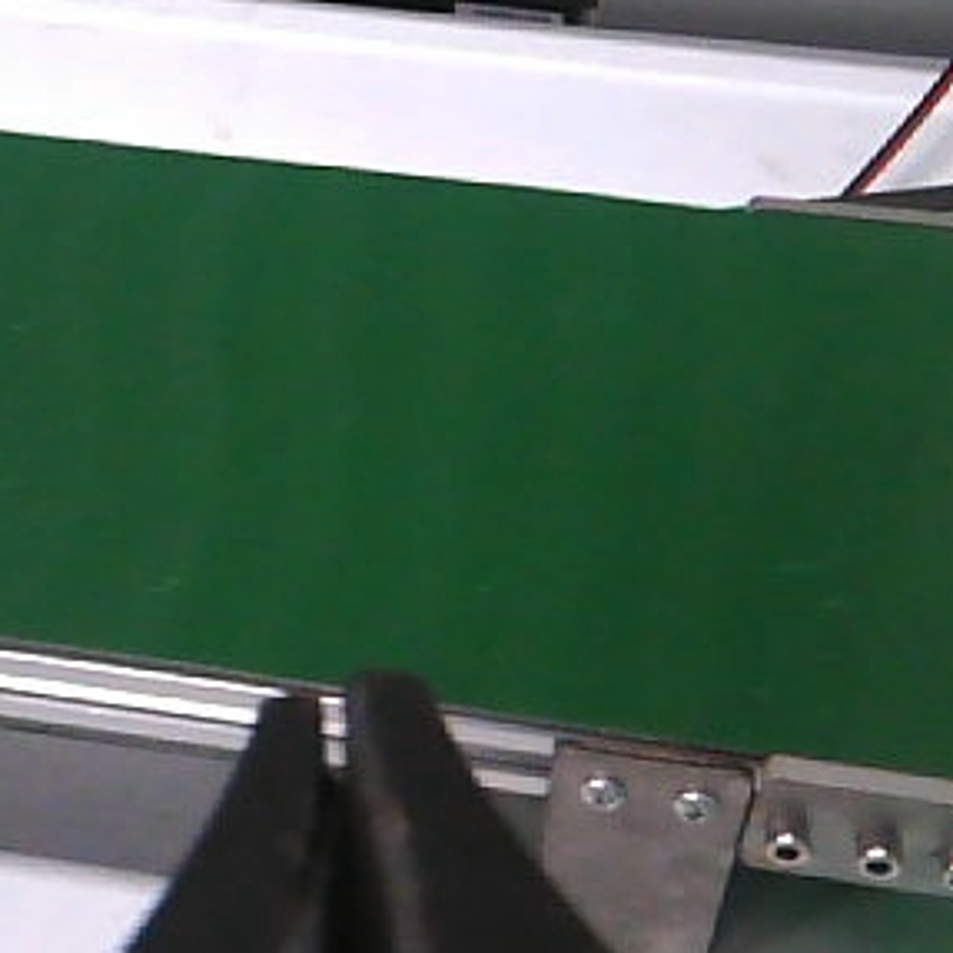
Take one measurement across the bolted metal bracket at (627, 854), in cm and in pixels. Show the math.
Physical span ≈ 3.4 cm
Endpoints: (544, 843), (732, 869)
Span in the image = √((732 - 544)² + (869 - 843)²) = 190 px
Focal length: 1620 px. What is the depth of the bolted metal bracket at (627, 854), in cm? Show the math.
Depth = focal length × physical span / span in the image = 1620 × 3.4 / 190 = 29.0 cm
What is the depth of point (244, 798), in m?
0.10
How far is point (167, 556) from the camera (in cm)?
31.1
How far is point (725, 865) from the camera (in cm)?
29.4
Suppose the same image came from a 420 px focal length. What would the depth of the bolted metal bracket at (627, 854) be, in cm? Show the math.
Depth = focal length × physical span / span in the image = 420 × 3.4 / 190 = 7.5 cm
